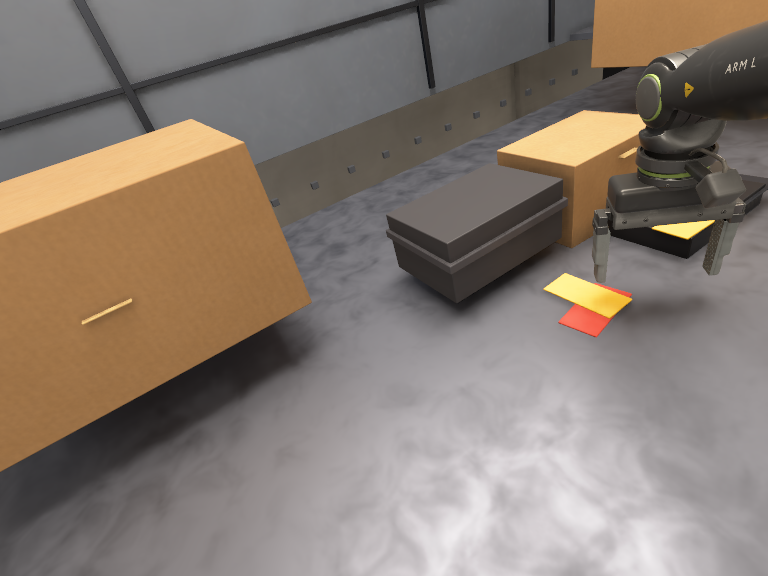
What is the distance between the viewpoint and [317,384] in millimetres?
539

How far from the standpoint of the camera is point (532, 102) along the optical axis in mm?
3527

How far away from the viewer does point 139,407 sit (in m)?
0.584

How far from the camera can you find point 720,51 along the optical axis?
303mm

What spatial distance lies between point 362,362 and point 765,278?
52.9cm

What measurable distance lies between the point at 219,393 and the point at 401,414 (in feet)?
0.895

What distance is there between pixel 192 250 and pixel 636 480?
19.25 inches

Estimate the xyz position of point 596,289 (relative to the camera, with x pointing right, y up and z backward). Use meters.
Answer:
(0.294, -0.002, -0.555)

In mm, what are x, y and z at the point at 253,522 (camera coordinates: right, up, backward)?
(-132, -237, -405)

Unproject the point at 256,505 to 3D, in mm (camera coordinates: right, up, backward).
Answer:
(-133, -228, -419)

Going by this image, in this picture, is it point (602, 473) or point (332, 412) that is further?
point (332, 412)

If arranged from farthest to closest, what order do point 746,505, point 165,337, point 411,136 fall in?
point 411,136, point 165,337, point 746,505

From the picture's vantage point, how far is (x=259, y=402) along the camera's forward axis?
537 mm

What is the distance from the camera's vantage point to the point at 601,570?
0.310 meters

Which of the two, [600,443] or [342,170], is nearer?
[600,443]

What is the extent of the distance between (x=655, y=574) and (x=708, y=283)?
1.259 ft

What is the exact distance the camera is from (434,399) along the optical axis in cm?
47.6

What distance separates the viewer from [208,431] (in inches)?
20.34

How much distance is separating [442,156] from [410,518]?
3.239 ft

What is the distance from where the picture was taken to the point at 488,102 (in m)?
3.517

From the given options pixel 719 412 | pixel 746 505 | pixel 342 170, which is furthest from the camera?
pixel 342 170

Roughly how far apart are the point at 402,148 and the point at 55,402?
3124 millimetres

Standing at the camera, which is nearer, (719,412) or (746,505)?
(746,505)
